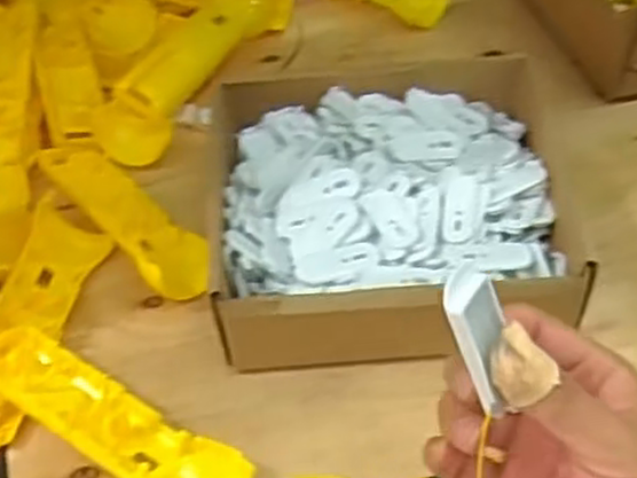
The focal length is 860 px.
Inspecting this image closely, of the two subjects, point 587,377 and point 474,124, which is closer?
point 587,377

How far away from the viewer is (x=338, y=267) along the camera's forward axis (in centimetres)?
48.5

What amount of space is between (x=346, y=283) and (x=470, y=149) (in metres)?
0.14

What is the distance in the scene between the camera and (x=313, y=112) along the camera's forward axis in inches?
22.57

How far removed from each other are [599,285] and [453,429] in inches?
9.56

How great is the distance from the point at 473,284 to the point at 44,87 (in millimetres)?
448

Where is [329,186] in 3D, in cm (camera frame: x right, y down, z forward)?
(0.7, -3.1, 52.1)

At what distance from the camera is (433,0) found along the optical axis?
731 millimetres

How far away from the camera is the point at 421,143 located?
555mm

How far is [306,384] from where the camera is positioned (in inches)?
19.21

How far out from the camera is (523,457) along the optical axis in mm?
333

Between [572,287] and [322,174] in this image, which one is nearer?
[572,287]

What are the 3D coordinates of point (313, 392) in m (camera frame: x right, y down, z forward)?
(-0.003, 0.087, 0.484)

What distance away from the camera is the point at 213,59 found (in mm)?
677

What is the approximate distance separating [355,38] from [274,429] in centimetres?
37.9

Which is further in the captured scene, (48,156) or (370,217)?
(48,156)

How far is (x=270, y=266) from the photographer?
48.2 cm

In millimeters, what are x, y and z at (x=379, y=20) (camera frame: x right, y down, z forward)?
(52, -184, 742)

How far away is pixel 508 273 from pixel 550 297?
0.04 meters

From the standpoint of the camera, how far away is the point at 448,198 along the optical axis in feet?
1.69

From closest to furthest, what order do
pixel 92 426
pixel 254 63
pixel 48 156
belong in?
pixel 92 426 → pixel 48 156 → pixel 254 63

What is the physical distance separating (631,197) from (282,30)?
323mm

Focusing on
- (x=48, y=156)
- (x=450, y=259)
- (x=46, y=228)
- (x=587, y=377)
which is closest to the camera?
(x=587, y=377)
